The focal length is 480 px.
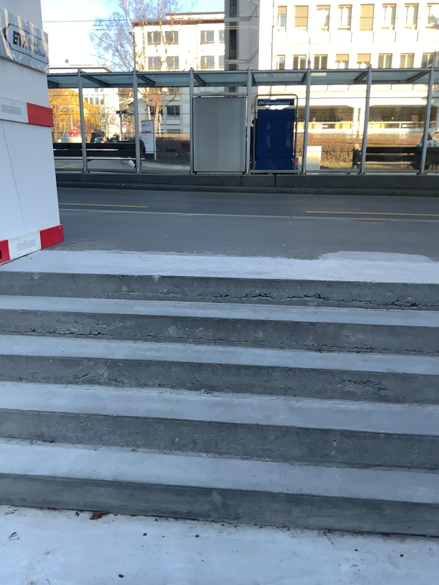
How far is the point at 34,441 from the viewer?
7.90 ft

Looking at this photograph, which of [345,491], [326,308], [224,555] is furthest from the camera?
[326,308]

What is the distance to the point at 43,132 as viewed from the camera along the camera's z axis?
11.8 feet

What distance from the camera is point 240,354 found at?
258 cm

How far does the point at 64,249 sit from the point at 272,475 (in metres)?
2.35

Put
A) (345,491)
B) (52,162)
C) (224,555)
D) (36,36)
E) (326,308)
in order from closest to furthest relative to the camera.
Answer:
(224,555), (345,491), (326,308), (36,36), (52,162)

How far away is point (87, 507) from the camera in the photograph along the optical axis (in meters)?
2.16

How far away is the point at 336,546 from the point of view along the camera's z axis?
6.45ft

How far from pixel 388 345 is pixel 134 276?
5.18 feet

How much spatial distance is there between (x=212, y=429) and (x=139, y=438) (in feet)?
1.17

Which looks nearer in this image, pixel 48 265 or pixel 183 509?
pixel 183 509

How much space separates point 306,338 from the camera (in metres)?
2.72

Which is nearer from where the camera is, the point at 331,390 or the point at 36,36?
the point at 331,390

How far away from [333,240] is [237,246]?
926 millimetres

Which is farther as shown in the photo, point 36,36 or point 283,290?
point 36,36

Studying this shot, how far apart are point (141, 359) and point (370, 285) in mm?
1421

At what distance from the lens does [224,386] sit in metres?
2.53

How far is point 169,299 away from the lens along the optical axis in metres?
2.98

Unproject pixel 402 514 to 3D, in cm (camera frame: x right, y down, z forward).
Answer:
(77, 96, 204)

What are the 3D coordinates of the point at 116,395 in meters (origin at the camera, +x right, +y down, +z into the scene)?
(-0.52, 0.55, 2.45)

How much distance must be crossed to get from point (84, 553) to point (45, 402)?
2.60 feet

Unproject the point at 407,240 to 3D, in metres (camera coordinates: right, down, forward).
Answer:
(1.67, -0.41, 4.30)

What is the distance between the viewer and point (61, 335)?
2.83 metres
